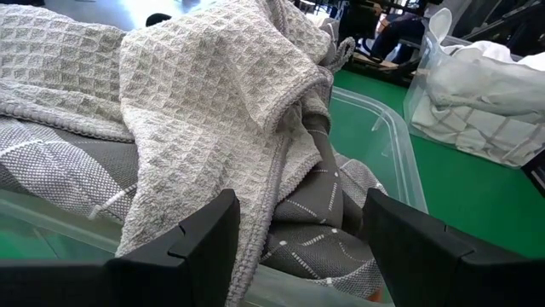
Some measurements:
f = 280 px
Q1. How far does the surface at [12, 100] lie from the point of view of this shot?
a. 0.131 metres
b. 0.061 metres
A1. a.

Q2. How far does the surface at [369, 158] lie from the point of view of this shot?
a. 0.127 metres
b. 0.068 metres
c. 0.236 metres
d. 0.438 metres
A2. c.

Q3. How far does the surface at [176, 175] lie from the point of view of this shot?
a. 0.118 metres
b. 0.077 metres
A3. a.

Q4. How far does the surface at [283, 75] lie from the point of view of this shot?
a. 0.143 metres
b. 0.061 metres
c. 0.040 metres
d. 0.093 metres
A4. a.

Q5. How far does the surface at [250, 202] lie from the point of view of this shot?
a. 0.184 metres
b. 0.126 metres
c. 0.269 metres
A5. b.

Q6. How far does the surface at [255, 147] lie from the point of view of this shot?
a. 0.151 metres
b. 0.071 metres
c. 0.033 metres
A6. a.

